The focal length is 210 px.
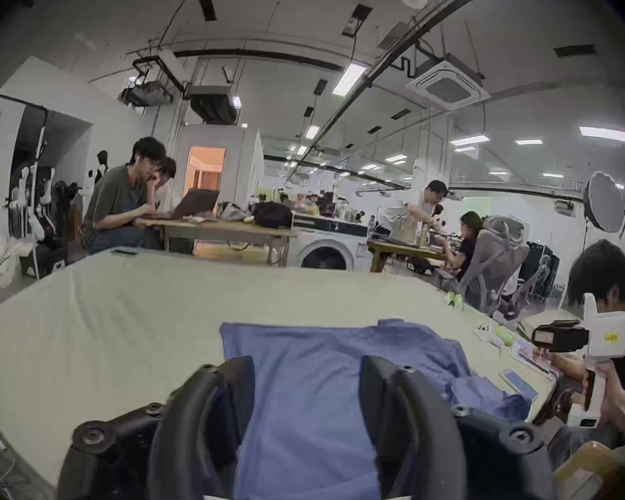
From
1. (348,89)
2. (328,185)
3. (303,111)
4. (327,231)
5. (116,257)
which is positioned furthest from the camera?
(328,185)

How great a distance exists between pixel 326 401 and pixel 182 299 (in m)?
0.503

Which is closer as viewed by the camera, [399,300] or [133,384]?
[133,384]

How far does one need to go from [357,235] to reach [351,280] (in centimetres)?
55.1

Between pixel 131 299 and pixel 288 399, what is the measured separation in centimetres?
52.6

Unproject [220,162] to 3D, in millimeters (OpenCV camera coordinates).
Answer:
(-2623, -2575, 5508)

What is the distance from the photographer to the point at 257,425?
0.237 m

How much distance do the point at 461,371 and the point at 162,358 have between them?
68.7 cm

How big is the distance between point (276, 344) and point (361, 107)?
8.552 meters

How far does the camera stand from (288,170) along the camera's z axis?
819.9cm

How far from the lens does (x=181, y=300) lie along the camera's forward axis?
0.552m

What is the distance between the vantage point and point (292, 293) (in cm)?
79.2

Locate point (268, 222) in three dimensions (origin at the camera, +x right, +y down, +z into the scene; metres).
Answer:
(-0.281, -0.181, 1.362)

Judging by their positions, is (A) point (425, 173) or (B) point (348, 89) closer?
(B) point (348, 89)

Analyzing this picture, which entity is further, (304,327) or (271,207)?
(271,207)

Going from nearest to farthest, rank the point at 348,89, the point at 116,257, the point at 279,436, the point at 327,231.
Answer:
the point at 279,436, the point at 116,257, the point at 327,231, the point at 348,89

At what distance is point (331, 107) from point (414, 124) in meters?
3.109

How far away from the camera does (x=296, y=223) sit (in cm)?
145.7

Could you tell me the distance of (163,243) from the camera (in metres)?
1.257

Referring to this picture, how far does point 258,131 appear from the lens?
18.338 ft

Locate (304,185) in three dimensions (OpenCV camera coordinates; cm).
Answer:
(-29.1, -263.4, 844.2)

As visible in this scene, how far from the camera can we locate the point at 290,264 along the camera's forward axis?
151.2 cm

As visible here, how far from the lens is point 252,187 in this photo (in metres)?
6.384
